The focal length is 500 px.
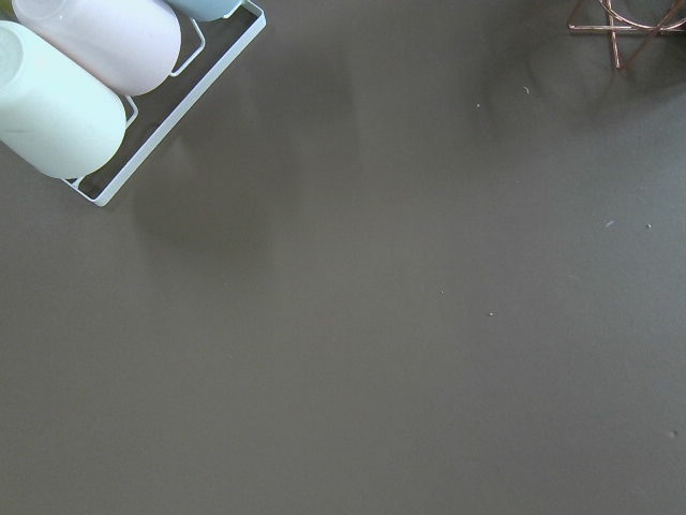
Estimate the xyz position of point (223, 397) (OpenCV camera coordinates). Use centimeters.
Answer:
(-9.3, 10.6, 38.7)

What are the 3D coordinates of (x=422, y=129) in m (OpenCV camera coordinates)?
(0.069, -0.114, 0.435)

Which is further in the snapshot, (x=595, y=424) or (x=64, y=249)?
(x=64, y=249)

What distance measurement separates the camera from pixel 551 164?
0.43m

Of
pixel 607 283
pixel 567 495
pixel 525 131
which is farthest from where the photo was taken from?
pixel 525 131

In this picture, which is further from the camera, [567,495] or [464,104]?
[464,104]

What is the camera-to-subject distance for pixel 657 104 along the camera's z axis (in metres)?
0.44

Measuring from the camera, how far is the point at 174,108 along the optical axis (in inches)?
17.41

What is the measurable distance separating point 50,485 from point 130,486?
0.200 feet

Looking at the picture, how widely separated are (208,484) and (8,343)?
198mm

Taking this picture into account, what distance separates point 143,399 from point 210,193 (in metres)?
0.17

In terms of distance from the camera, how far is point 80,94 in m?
0.31

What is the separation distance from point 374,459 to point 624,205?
0.29 meters

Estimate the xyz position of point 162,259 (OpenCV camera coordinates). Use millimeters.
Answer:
(-150, -1, 413)

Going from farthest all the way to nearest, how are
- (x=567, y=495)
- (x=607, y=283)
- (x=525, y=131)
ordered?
1. (x=525, y=131)
2. (x=607, y=283)
3. (x=567, y=495)

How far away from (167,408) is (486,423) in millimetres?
245

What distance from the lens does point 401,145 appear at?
0.43 metres

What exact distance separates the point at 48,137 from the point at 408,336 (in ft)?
0.94

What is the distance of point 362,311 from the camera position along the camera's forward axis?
15.76 inches

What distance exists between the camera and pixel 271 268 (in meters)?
0.41

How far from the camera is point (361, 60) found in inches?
17.80

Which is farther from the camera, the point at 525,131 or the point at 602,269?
the point at 525,131

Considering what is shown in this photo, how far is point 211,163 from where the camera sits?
432mm
